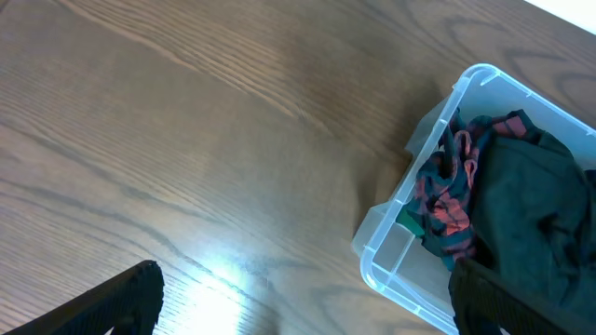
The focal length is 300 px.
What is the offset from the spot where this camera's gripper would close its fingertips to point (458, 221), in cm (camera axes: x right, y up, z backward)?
(17.3, -2.4, -22.9)

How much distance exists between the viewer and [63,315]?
6.1 cm

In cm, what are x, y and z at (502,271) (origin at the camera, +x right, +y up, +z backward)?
(18.7, -9.5, -27.5)

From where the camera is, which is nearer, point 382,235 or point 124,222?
point 382,235

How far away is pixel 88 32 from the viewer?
1.452 ft

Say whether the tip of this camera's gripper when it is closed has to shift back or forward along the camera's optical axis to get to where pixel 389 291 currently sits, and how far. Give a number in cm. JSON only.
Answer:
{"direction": "forward", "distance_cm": 20.8}

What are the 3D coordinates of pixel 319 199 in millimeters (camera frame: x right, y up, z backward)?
(30, -46, -444)

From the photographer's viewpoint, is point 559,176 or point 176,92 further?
point 176,92

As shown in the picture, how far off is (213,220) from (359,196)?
214 millimetres

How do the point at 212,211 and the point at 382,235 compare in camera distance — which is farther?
the point at 212,211

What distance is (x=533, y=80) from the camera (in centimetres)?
48.8

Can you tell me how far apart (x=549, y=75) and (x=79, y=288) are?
2.563 ft

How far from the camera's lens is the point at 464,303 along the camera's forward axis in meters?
0.090

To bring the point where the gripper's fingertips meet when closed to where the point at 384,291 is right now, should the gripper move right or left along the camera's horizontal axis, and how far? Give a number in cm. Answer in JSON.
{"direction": "right", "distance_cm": 8.7}

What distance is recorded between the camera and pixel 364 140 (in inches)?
18.01

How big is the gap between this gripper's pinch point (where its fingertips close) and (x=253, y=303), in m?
0.367

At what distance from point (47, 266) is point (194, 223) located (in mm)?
202

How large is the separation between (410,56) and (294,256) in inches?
14.05

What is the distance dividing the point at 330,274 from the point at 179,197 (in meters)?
0.242

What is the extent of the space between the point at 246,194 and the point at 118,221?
0.590 feet

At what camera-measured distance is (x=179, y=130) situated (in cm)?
43.8

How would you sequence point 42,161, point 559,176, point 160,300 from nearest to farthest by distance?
point 160,300 → point 559,176 → point 42,161

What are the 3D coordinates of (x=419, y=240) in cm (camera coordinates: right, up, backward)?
(17.6, -10.6, -44.1)

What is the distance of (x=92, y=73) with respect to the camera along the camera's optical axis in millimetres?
436

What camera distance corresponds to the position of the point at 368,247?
308 millimetres

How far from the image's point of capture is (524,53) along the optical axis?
0.492m

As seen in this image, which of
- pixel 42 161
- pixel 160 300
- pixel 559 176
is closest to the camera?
pixel 160 300
